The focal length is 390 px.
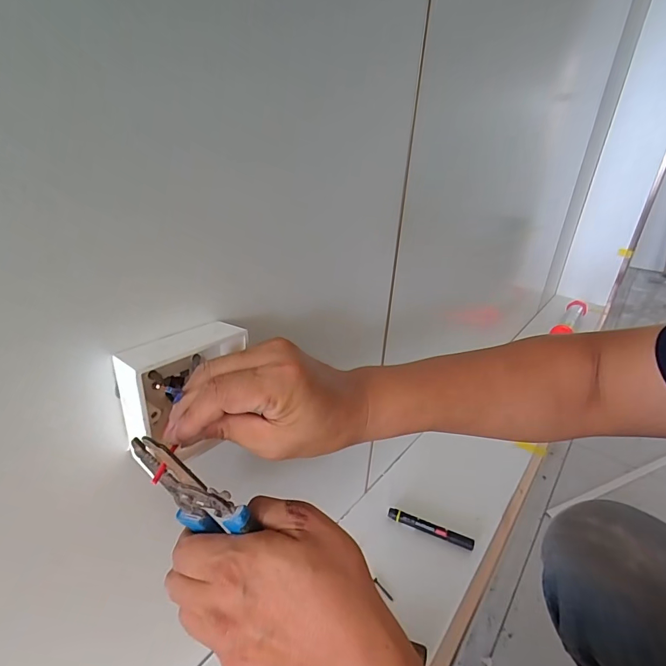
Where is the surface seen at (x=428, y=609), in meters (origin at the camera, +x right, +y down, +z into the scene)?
(0.126, 0.364, 0.515)

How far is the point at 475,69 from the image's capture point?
37.07 inches

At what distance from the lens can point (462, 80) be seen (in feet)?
3.088

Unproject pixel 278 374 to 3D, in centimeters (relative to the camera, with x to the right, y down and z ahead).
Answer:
(-3.3, 2.5, 23.8)

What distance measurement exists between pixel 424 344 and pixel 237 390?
1.116 meters

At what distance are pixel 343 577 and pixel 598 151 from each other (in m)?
1.724

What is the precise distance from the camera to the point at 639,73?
1105 mm

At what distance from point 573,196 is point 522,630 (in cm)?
145.8

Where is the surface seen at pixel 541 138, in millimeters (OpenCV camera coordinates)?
(736, -687, 1388)

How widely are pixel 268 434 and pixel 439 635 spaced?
428 millimetres

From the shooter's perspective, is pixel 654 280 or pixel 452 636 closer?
pixel 452 636

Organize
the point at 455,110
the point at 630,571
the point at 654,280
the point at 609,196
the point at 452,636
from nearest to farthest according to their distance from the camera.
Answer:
1. the point at 630,571
2. the point at 452,636
3. the point at 455,110
4. the point at 609,196
5. the point at 654,280

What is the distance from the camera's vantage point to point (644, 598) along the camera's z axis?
36.3cm

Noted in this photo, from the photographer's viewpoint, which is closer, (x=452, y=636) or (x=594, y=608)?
(x=594, y=608)

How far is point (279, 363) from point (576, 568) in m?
0.394

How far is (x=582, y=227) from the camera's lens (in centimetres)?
158.1

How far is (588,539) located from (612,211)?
5.040ft

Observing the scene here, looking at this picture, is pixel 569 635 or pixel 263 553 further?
pixel 569 635

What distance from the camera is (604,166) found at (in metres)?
1.382

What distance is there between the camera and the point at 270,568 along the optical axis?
0.752 feet

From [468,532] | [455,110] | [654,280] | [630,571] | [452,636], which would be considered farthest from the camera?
[654,280]

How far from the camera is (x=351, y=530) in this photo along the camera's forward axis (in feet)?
1.984

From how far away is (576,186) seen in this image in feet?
4.930
